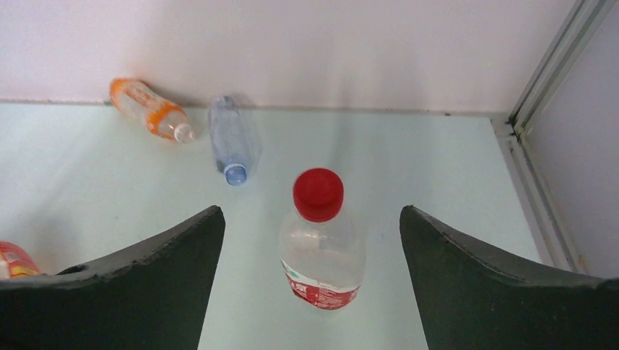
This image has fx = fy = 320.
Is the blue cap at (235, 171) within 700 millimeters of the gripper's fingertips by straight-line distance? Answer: yes
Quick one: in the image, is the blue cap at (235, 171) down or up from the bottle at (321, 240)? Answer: up
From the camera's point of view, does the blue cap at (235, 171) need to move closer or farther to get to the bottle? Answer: closer
